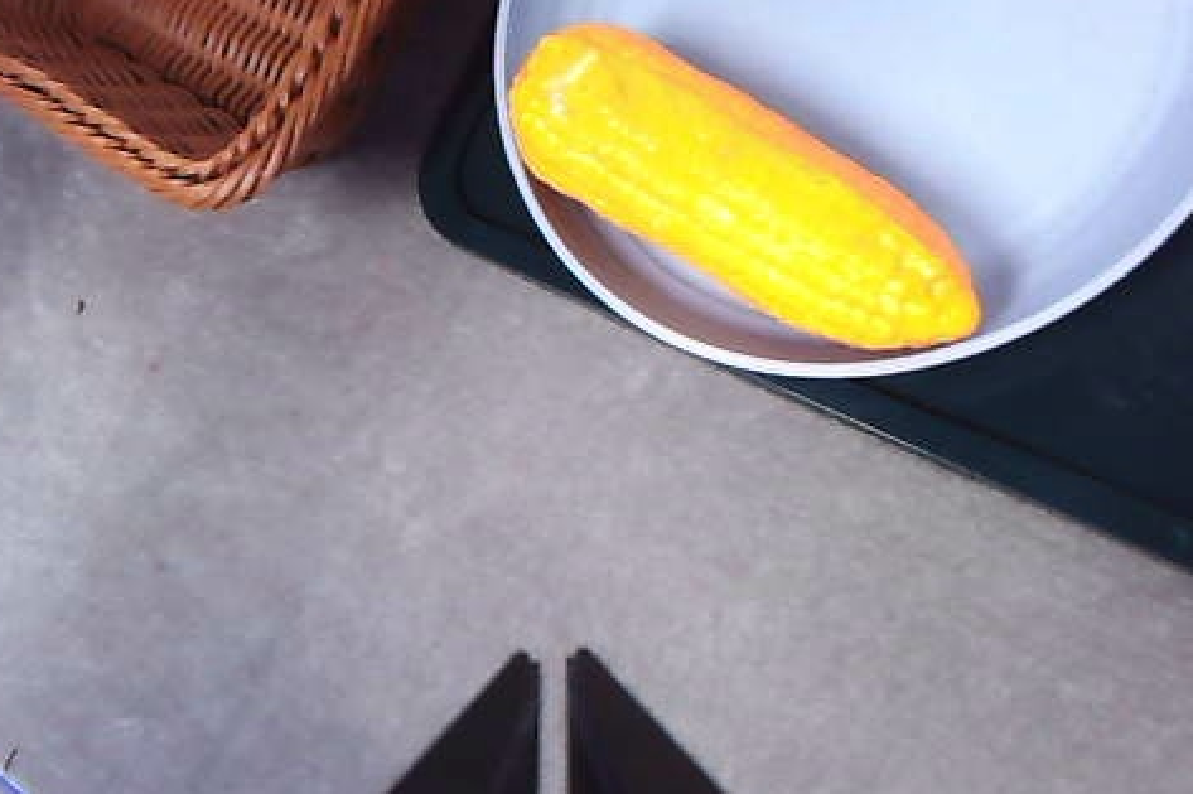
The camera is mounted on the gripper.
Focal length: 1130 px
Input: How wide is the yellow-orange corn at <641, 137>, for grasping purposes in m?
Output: 0.04
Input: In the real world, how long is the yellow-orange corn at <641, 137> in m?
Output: 0.13
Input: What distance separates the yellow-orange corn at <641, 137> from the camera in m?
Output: 0.29
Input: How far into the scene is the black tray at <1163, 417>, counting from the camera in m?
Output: 0.27
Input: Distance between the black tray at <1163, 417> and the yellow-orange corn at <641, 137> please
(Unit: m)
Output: 0.14
